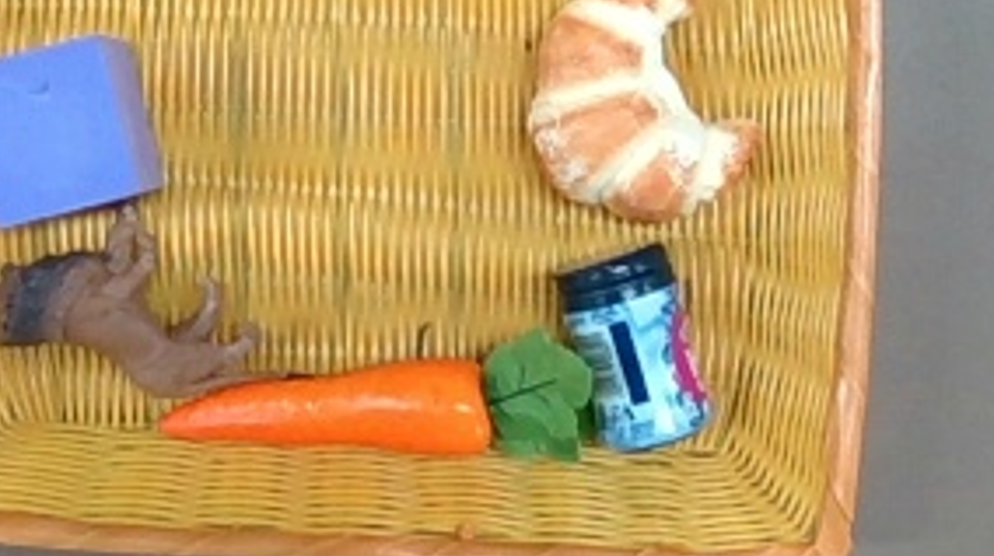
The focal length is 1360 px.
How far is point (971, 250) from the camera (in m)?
0.580
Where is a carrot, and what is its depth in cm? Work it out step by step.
Location: (411, 403)
Opposite edges: (176, 407), (484, 407)
Size in the image = 484 - 176 = 308 px
True size ~ 13.2 cm
Depth = focal length * true size / size in the image = 1360 * 13.2 / 308 = 58.3 cm
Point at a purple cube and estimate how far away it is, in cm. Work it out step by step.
Location: (61, 131)
Opposite edges: (38, 51), (77, 207)
Size in the image = sqrt((77 - 38)**2 + (207 - 51)**2) = 161 px
True size ~ 6.0 cm
Depth = focal length * true size / size in the image = 1360 * 6.0 / 161 = 50.7 cm
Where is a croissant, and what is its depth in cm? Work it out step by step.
Location: (621, 134)
Opposite edges: (571, 0), (687, 212)
Size in the image = sqrt((687 - 571)**2 + (212 - 0)**2) = 242 px
True size ~ 9.5 cm
Depth = focal length * true size / size in the image = 1360 * 9.5 / 242 = 53.4 cm
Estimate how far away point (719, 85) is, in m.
0.560
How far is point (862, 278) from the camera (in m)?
0.526
